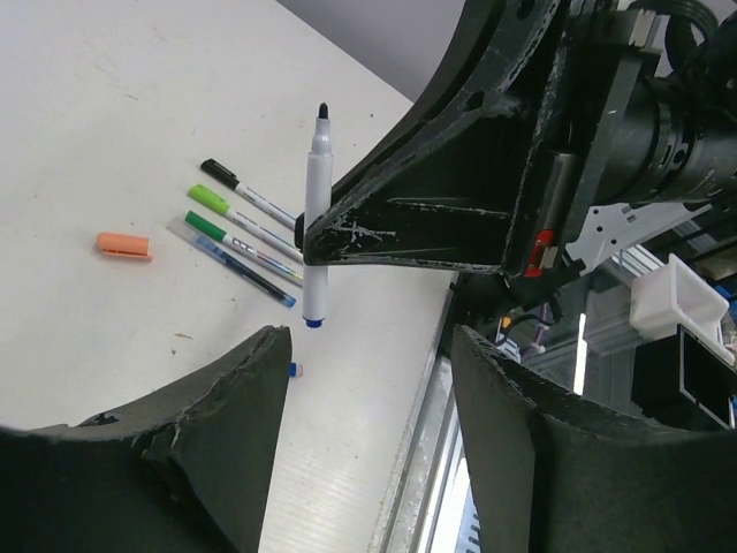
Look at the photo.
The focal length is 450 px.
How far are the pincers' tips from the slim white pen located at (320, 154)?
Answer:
64 millimeters away.
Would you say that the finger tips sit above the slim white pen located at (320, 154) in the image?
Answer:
No.
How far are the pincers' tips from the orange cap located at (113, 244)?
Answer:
321 millimeters away.
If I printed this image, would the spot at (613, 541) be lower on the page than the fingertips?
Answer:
Yes.
